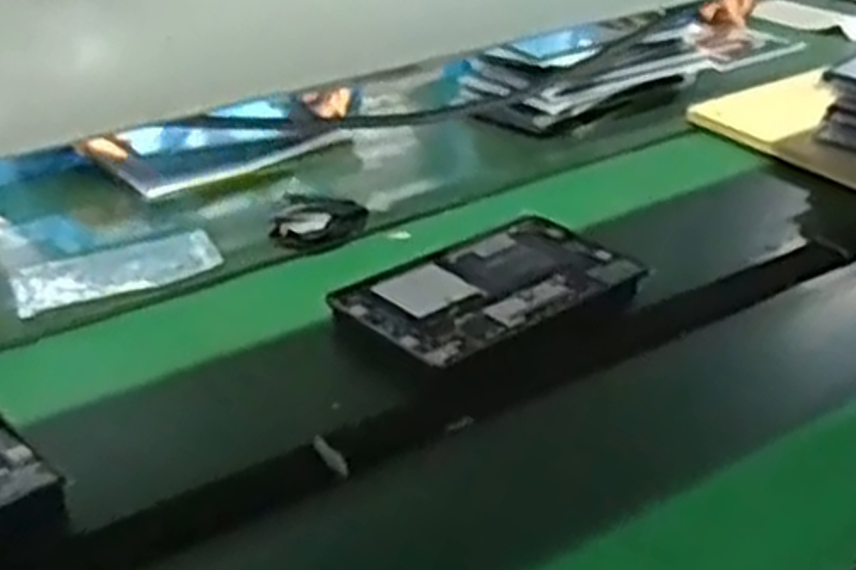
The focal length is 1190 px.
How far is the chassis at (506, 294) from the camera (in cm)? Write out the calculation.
Edges: (327, 302), (645, 271)
Physical size ≈ 29.3 cm
Apparent size = sqrt((645 - 327)^2 + (302 - 271)^2) = 320 px
Depth = focal length * physical size / apparent size = 1190 * 29.3 / 320 = 109.0 cm
